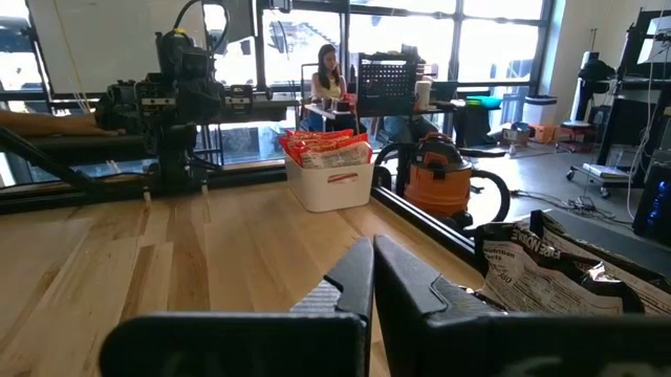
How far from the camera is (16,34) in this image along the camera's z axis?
2472mm

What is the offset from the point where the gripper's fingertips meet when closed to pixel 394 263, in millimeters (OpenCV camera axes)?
(2, -1, -27)

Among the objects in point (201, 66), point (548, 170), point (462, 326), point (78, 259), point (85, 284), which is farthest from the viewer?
point (548, 170)

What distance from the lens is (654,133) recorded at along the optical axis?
2.725 metres

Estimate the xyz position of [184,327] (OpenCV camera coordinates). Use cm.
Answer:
(-1.7, 1.5, 3.6)

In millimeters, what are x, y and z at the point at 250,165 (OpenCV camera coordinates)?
(-224, -57, 824)

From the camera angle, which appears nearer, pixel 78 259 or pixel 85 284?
pixel 85 284

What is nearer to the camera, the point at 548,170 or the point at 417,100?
the point at 417,100

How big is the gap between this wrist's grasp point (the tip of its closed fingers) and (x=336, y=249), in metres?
0.387

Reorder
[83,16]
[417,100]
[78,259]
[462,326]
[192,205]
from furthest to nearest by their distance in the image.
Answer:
[417,100] > [83,16] > [192,205] > [78,259] > [462,326]

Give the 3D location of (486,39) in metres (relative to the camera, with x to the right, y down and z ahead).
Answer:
(1.986, -2.064, 4.640)

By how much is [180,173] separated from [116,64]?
1.813 meters

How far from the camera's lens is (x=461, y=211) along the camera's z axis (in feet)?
8.266

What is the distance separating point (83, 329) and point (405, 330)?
395 mm

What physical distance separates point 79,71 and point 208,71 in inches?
77.57

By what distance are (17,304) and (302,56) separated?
3583 millimetres

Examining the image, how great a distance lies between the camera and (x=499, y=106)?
120.32 inches

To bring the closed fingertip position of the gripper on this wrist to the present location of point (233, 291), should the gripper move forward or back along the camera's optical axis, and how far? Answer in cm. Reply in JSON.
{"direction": "forward", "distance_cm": 28.7}

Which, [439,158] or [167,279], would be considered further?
[439,158]

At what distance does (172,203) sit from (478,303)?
0.689 meters

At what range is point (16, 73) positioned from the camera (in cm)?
253.7

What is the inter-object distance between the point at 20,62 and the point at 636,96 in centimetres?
496.1

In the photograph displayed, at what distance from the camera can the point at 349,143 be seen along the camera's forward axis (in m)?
0.642

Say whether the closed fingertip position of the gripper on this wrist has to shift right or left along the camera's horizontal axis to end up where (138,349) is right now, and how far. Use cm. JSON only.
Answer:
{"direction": "left", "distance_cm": 3.2}

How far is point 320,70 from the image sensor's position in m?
3.200

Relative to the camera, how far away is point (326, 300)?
0.065 m

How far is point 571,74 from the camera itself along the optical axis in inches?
194.67
